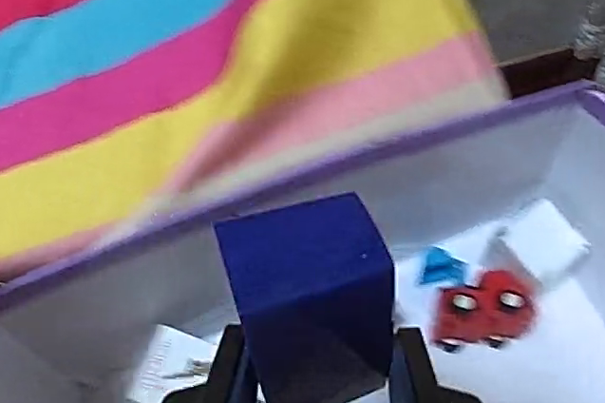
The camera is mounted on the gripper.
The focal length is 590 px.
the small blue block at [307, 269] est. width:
2.6cm.
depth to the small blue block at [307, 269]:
9.5cm.
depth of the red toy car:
27.8cm.
